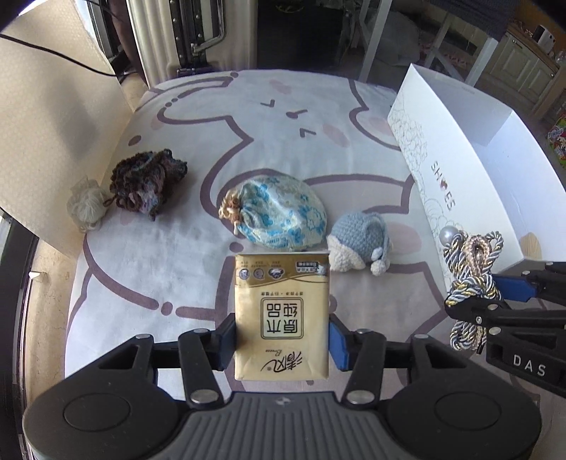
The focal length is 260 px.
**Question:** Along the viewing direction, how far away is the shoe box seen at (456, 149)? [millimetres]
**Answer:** Roughly 217 millimeters

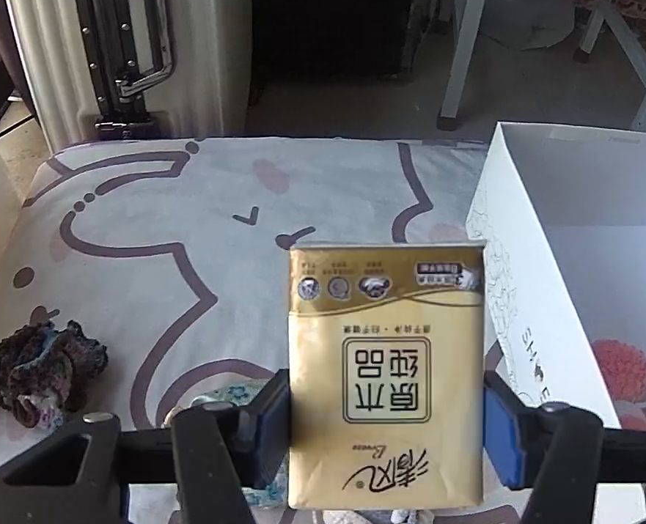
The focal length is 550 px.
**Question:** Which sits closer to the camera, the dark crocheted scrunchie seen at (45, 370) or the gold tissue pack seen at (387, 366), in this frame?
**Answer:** The gold tissue pack

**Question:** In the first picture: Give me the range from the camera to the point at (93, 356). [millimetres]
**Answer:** Roughly 213 millimeters

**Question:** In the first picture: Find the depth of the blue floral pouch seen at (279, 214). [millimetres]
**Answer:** Roughly 247 millimeters

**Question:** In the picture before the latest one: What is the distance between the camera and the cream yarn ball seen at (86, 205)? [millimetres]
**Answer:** Roughly 250 millimeters

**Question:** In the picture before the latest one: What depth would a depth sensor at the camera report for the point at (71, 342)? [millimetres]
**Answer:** Roughly 221 millimeters

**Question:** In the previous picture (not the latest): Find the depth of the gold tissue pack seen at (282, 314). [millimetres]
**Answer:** Roughly 126 millimeters

